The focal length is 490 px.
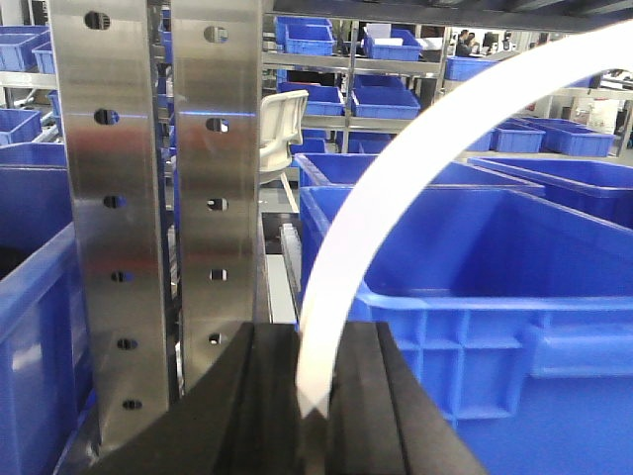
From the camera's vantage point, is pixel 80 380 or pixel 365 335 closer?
pixel 365 335

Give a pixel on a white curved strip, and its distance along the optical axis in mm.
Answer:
(396, 167), 101 mm

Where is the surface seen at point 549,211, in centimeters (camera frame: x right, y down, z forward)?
(30.5, -0.6, 60.8)

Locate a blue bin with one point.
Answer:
(475, 297)

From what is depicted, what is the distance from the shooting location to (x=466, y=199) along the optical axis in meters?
0.697

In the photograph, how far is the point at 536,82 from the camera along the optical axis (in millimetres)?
97

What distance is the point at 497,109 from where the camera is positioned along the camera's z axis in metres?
0.096

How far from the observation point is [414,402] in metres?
0.084

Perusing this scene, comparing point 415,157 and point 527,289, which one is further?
point 527,289

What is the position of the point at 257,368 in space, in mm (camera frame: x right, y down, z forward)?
(-9, 31, 100)

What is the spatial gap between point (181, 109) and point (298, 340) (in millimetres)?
189

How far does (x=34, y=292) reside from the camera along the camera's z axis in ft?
0.891

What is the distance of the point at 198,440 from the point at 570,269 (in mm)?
581

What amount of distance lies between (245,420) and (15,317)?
0.724 feet

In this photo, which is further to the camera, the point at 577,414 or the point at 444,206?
the point at 444,206

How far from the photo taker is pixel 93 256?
296mm

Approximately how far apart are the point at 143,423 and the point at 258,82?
9.60 inches

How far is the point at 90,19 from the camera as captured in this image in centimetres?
24.7

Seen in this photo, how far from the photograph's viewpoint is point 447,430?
77 millimetres
